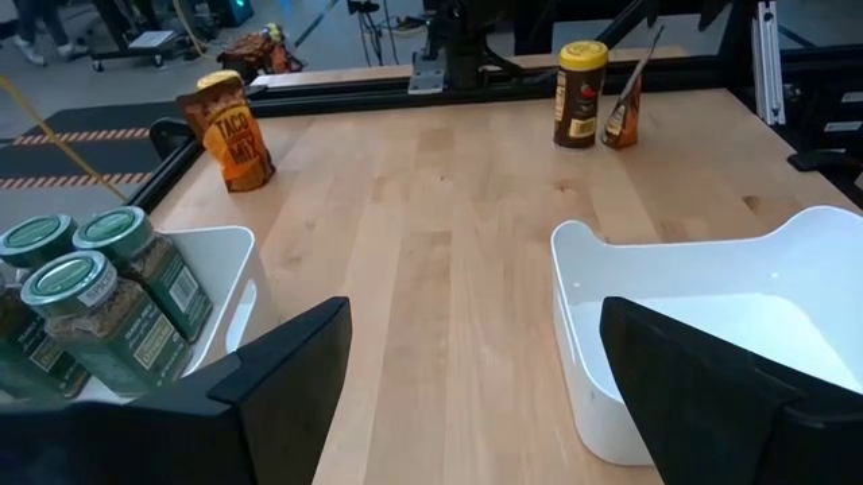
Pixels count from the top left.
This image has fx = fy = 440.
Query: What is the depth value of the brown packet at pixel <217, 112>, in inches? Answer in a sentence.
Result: Along the camera's viewing axis, the brown packet at pixel <217, 112> is 18.1 in out.
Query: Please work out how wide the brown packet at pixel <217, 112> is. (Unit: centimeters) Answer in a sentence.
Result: The real-world width of the brown packet at pixel <217, 112> is close to 6.0 cm.
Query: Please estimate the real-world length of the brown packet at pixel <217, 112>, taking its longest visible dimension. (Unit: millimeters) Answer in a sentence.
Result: At its longest, the brown packet at pixel <217, 112> measures roughly 117 mm.
